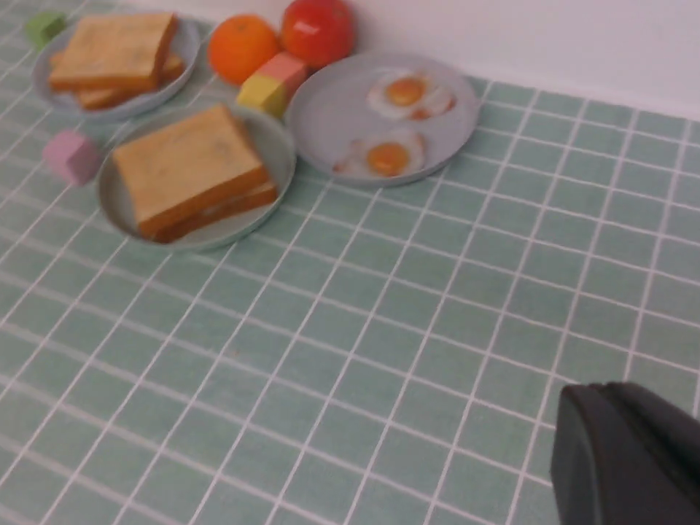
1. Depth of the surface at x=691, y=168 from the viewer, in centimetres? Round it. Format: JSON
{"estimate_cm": 59}
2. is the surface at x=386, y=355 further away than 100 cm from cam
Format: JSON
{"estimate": false}
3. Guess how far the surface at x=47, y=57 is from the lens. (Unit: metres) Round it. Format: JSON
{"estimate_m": 0.77}
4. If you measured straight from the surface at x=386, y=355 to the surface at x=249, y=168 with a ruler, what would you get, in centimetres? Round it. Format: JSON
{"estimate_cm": 20}
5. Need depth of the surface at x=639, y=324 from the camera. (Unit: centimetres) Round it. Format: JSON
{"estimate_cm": 50}
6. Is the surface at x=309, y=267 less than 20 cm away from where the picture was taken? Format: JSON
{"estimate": false}
